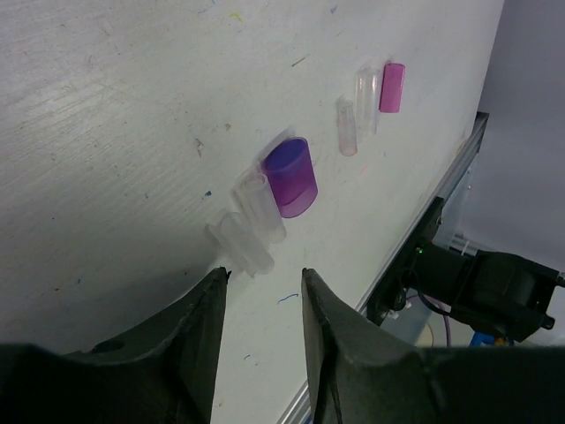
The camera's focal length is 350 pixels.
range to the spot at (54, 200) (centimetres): 9
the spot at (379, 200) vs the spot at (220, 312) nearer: spot at (220, 312)
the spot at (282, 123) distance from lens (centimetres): 16
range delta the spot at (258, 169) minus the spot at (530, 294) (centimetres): -19
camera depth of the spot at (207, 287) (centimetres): 11
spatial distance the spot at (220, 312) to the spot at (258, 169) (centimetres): 7
